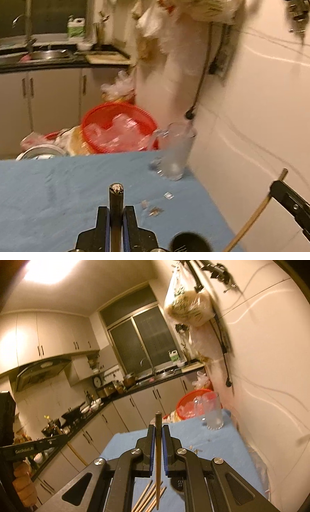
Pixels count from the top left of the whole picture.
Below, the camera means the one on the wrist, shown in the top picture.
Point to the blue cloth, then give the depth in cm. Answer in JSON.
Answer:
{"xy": [27, 207], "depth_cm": 41.3}

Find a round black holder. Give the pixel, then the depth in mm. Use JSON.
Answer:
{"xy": [190, 248], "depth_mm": 359}

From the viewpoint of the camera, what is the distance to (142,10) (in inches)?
45.80

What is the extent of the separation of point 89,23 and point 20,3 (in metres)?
0.678

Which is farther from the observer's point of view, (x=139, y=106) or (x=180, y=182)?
(x=139, y=106)

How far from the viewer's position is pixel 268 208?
51.2cm

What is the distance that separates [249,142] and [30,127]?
1.451 meters

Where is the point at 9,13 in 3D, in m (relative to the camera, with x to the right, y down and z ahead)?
(-1.206, -1.080, 1.441)

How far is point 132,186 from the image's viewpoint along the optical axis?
0.565m

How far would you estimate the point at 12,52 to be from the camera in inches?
59.69

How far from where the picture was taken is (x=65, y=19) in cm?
171.3

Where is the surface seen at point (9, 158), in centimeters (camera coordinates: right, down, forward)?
(-116.3, 23.9, 146.0)

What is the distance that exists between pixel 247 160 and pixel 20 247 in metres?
0.629

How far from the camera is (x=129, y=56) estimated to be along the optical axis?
1491 millimetres

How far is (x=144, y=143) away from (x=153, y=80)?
43.6 centimetres

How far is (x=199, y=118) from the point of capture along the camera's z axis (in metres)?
0.826

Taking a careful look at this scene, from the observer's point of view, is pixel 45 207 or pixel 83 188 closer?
pixel 45 207

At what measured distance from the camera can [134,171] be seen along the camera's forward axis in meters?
0.621

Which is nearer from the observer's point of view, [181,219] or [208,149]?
[181,219]
